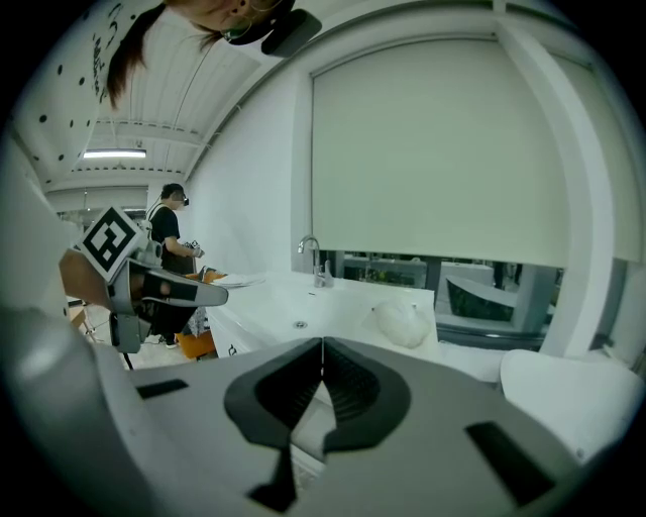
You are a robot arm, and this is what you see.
Prompt: Of the spot at (212, 318) and the spot at (200, 173), which one is farther from the camera?
Response: the spot at (200, 173)

Prompt: Work out how much farther the spot at (266, 195) lies from the camera than the spot at (386, 179) does.
Response: 28.2 centimetres

Prompt: The spot at (203, 166) is how far from the camera?
Response: 197.1 centimetres

Prompt: Give me the range from the camera to the spot at (252, 251).
Response: 118.7 centimetres

